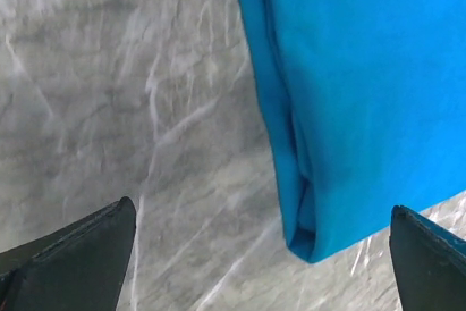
Gripper pointing at the cloth seen at [414, 15] with under 3cm of offset from its axis? Answer in JSON. Answer: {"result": false}
